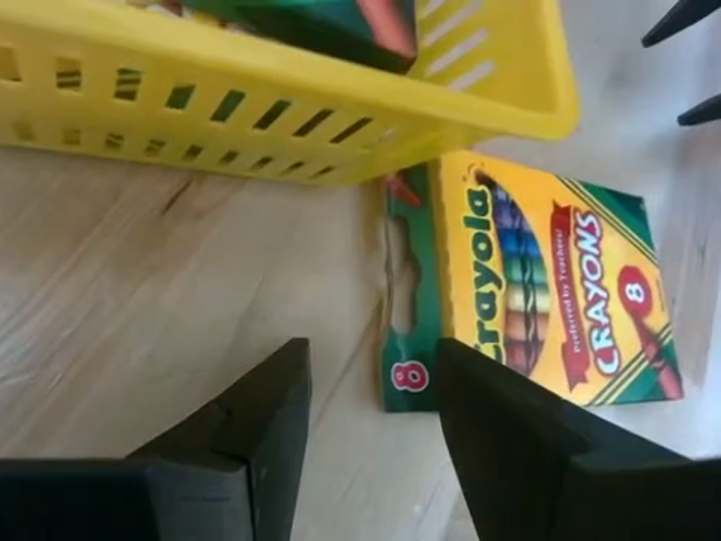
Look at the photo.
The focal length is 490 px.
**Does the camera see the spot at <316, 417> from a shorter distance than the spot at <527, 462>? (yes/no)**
no

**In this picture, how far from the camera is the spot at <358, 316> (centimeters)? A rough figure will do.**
The depth is 11 cm.

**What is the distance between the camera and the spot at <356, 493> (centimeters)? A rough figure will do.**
I'd say 10 cm.

